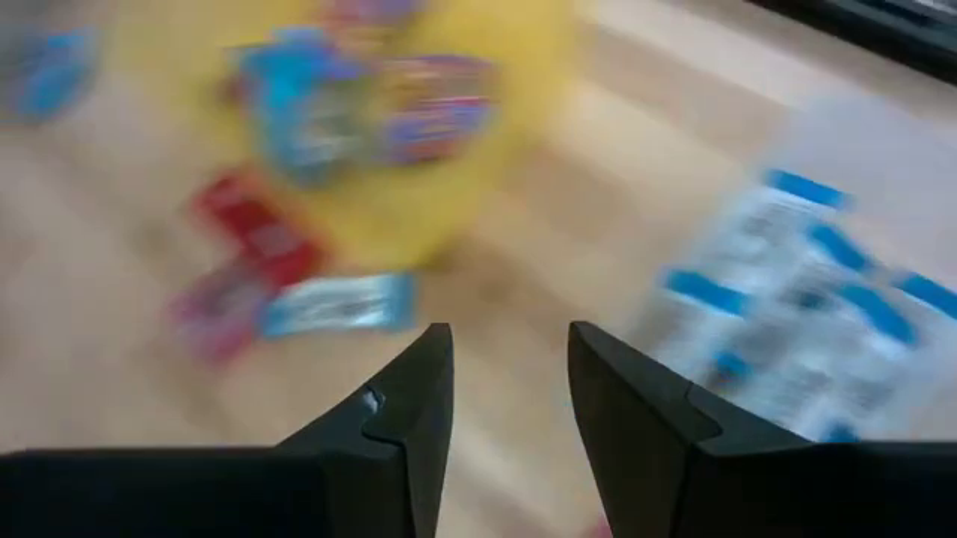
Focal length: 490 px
Is the slim blue-and-white candy bar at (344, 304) too big across to fit between gripper fingers set to 10 millimetres? Return a boolean.
True
Does the red packet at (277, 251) measure wider than 50 millimetres? Return a boolean.
False
Tell me the move, in the camera's own directions (left/right, up/down, forward/back), that brings the red packet at (277, 251) to where the slim blue-and-white candy bar at (344, 304) is.
Right by 49 millimetres / down by 31 millimetres / back by 24 millimetres.
